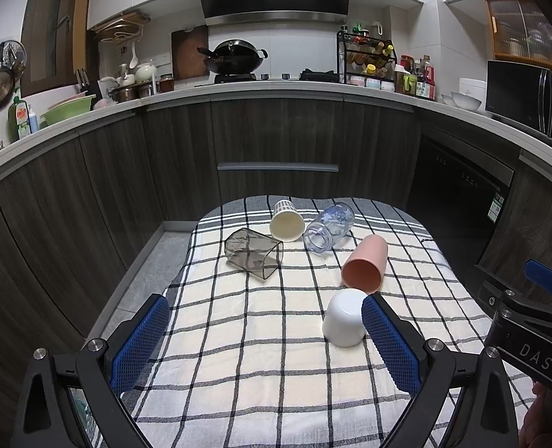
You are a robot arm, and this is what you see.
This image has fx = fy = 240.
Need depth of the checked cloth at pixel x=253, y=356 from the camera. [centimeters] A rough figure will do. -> 28cm
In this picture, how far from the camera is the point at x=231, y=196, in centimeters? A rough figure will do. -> 119cm
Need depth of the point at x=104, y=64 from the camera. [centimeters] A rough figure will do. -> 105cm
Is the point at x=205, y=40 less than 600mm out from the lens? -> no
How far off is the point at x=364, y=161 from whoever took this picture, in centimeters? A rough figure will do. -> 104cm
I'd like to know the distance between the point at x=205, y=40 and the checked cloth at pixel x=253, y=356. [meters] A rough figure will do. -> 1.70m
